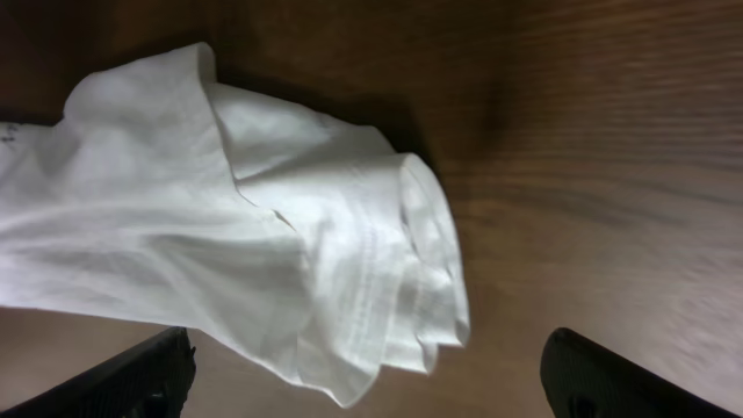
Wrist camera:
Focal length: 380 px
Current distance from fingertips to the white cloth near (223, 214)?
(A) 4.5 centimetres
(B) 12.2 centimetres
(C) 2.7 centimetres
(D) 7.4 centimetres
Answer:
B
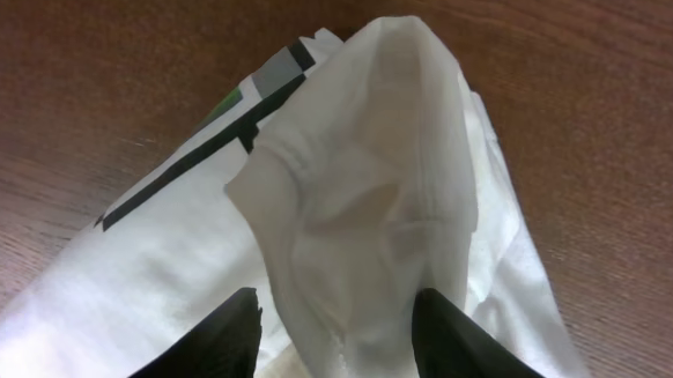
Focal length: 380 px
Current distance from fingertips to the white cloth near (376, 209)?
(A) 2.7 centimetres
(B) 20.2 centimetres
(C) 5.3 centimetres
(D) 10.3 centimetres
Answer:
A
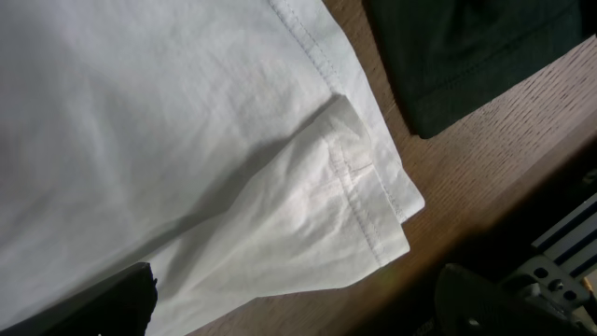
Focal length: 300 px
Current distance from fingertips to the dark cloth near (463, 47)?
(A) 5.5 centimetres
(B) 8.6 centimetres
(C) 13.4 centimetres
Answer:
C
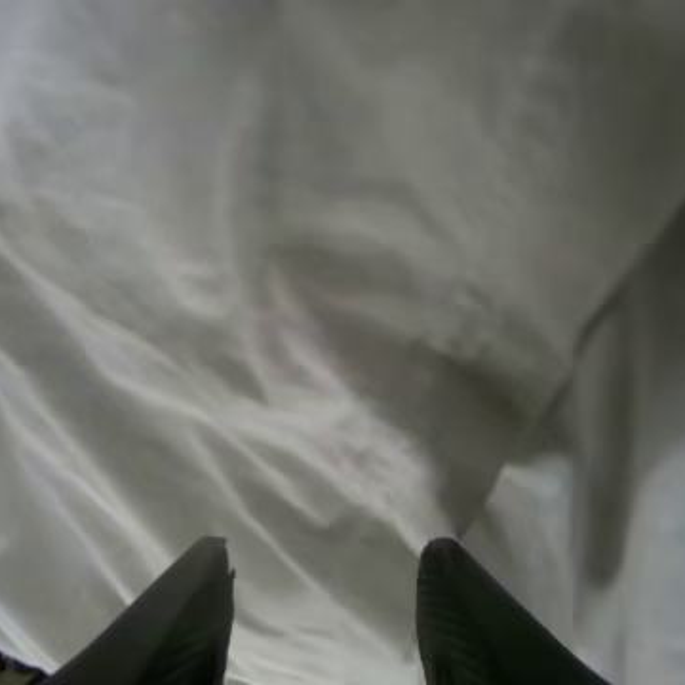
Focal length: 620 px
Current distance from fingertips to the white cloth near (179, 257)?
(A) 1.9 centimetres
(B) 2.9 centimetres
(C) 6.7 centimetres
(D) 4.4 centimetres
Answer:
C
